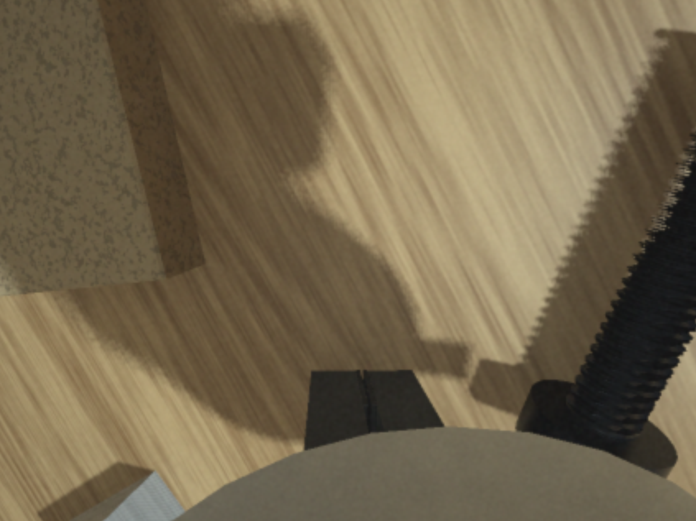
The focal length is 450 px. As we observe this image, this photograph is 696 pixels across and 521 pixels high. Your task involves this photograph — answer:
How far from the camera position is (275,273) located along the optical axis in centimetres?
13.7

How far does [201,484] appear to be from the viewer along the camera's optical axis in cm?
16.6

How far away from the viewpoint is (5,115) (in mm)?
126

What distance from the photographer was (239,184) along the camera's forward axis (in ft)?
0.44

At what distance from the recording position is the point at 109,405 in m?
0.17

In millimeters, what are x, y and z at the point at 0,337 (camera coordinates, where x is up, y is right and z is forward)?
(-32, -145, 179)

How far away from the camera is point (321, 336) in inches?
5.42

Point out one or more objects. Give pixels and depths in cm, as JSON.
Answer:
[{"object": "box", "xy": [58, 133], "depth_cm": 12.2}, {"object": "bolt", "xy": [695, 240], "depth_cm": 8.9}]

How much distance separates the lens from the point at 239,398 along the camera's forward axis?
0.15 m

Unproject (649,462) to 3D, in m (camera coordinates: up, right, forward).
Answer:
(-0.041, 0.060, 0.093)

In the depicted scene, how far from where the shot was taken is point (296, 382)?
14.4 cm
